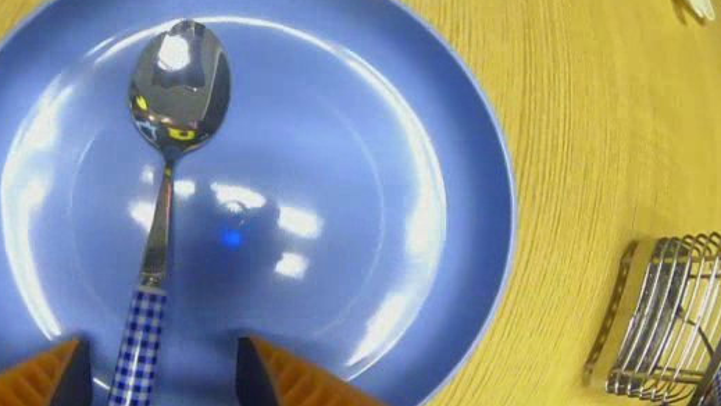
viewer distance to the spot at pixel (x=373, y=110): 0.17 m
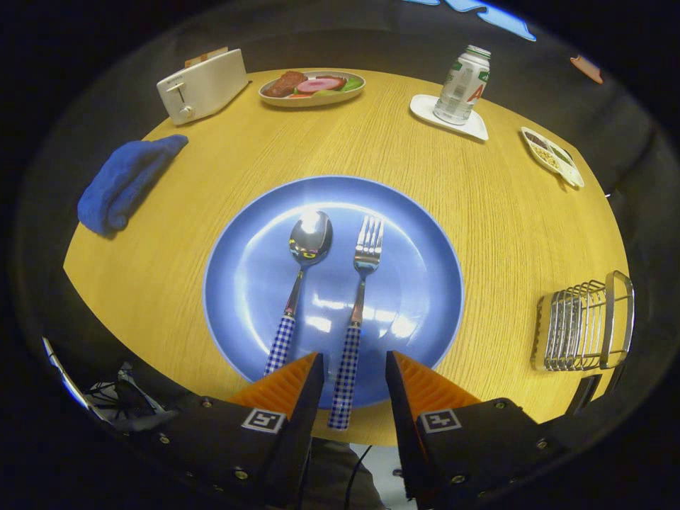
viewer distance to the spot at pixel (x=246, y=156): 0.26 m
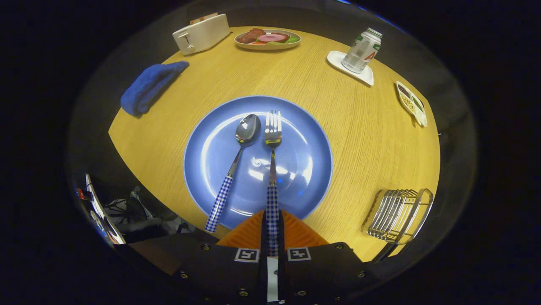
viewer distance to the spot at pixel (x=158, y=148): 0.19 m
